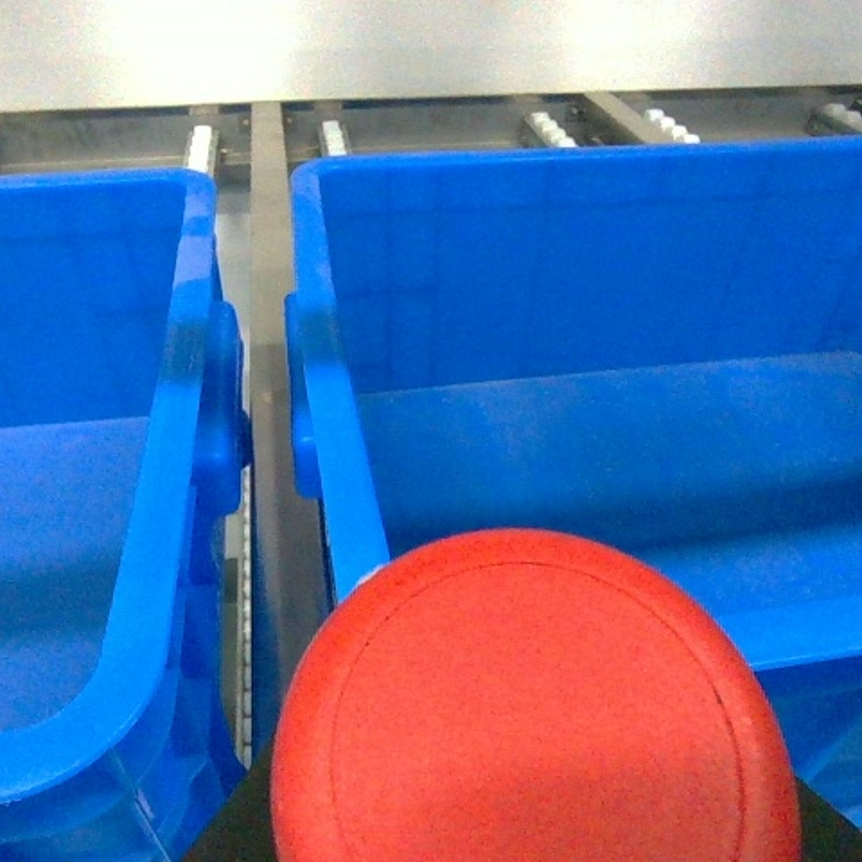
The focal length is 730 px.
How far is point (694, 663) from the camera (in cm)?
7.3
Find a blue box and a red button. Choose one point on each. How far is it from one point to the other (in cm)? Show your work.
Blue box: pixel (35, 422), depth ≈ 45.4 cm
Red button: pixel (518, 695), depth ≈ 7.2 cm
Difference in the image plane ≈ 25.2 cm
Depth difference = 45.4 - 7.2 = 38.2 cm
Total distance = sqrt(difference in the image plane^2 + depth difference^2) = sqrt(25.2^2 + 38.2^2) = 45.8 cm
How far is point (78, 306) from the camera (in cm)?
40.5
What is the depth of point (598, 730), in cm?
7.0
